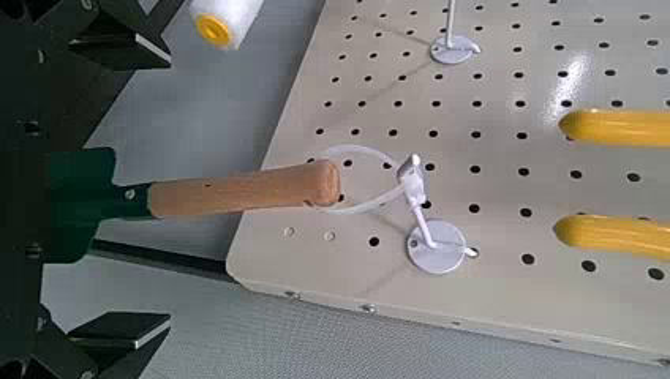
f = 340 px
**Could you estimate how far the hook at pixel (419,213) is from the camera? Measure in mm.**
~159mm.

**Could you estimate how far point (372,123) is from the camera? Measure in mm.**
~263mm.

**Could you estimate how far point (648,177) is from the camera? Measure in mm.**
~196mm.

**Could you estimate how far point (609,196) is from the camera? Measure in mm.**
~196mm.

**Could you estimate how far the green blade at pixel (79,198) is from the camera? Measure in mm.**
~165mm.

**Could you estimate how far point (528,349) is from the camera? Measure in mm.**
~189mm.

